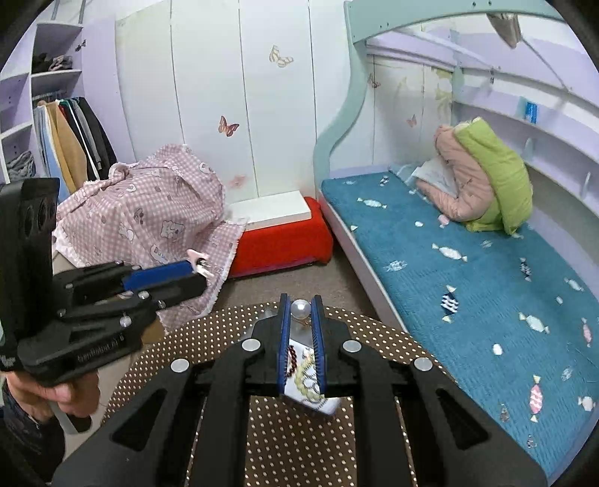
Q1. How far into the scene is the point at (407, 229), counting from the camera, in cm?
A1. Approximately 100.1cm

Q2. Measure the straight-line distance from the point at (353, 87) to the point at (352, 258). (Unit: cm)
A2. Approximately 101.4cm

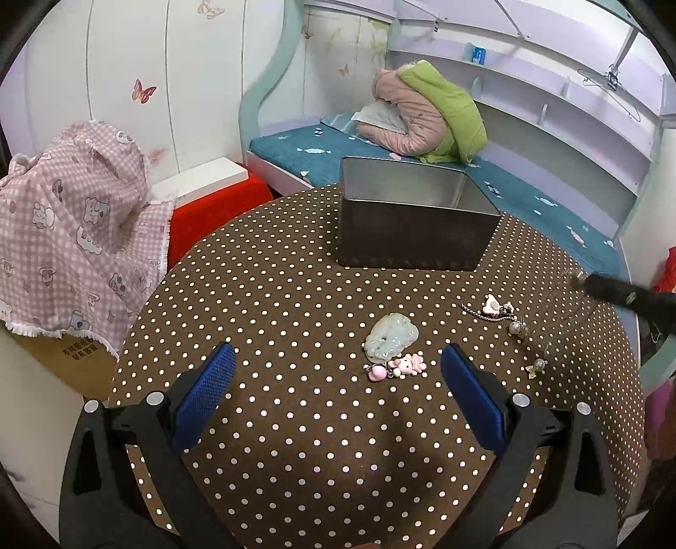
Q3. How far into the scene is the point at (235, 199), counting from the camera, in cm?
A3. Approximately 108.0cm

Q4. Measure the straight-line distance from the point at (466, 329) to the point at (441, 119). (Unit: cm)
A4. Approximately 122.8cm

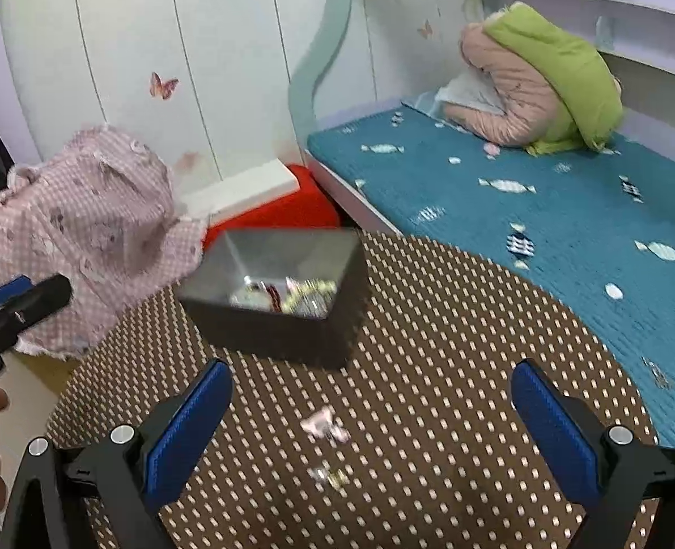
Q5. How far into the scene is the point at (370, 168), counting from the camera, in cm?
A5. Approximately 114.6cm

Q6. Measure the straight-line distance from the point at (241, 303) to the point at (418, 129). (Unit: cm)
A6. Approximately 125.2cm

